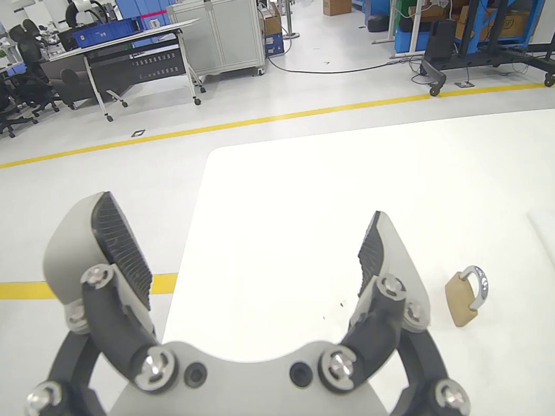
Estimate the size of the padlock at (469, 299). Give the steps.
Real span ≈ 4.1 cm
Endpoints: (460, 272), (475, 316)
Apparent span = √((475 - 460)² + (316 - 272)²) = 46 px
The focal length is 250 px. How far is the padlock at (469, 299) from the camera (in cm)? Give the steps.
Distance = focal length · real span / apparent span = 250 · 4.1 / 46 = 22.3 cm
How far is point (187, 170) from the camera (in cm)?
180.7
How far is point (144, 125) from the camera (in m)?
2.561
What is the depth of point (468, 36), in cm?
208.3
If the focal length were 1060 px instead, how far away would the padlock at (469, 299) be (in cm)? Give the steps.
Distance = focal length · real span / apparent span = 1060 · 4.1 / 46 = 94.5 cm
